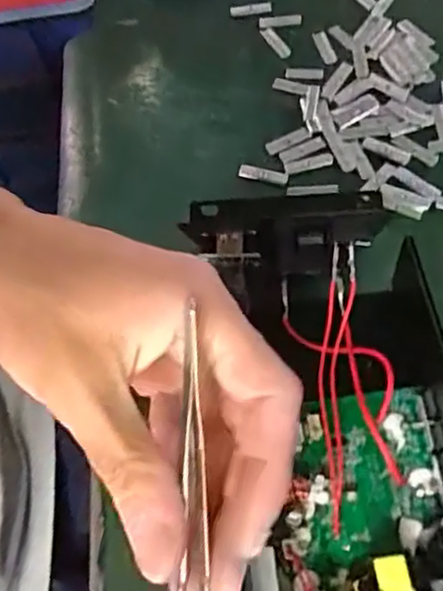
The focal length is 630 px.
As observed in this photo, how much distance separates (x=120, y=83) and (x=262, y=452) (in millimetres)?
301

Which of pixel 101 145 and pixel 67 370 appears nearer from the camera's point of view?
pixel 67 370

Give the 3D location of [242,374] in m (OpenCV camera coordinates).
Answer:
(0.006, 0.024, 0.201)

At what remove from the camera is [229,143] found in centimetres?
39.8

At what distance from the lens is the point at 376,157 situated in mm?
382

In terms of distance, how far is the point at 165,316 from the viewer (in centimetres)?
20.2

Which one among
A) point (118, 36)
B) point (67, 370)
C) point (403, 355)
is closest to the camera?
point (67, 370)

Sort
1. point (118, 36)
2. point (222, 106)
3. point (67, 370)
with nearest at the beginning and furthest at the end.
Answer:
point (67, 370)
point (222, 106)
point (118, 36)

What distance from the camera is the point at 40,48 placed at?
666 mm

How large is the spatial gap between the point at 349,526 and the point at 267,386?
0.415ft

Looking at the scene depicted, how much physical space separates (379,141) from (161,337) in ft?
0.797

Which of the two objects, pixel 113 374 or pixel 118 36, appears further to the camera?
pixel 118 36

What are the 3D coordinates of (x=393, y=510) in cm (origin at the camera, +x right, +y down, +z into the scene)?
(7.6, 9.3, 29.5)

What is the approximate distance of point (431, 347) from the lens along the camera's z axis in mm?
358

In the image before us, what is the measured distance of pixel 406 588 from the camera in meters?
0.255

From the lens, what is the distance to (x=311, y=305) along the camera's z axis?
0.352 meters

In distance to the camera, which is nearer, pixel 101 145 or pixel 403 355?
pixel 403 355

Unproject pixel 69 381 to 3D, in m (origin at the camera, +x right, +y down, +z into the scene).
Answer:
(-0.046, 0.026, 0.199)

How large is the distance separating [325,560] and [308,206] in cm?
15.4

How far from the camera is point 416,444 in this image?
1.001ft

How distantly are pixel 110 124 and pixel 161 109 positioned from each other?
37 mm

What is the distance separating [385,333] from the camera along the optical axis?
0.369 meters

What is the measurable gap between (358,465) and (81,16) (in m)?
0.541
